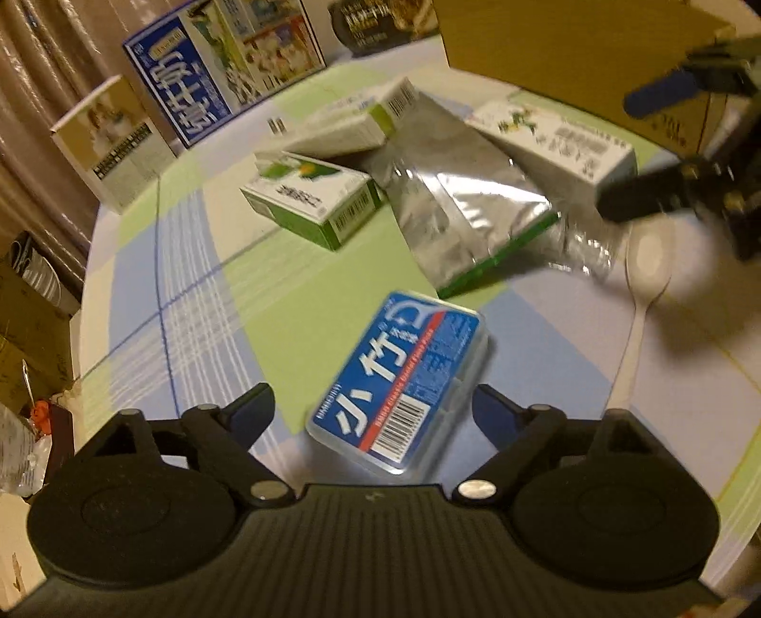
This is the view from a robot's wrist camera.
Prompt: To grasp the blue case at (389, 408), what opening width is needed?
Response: ~5.2 cm

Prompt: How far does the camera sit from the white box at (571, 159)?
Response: ~15.2 cm

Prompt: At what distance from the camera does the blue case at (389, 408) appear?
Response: ~13.6 cm

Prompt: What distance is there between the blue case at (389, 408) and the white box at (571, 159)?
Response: ~15.1 cm

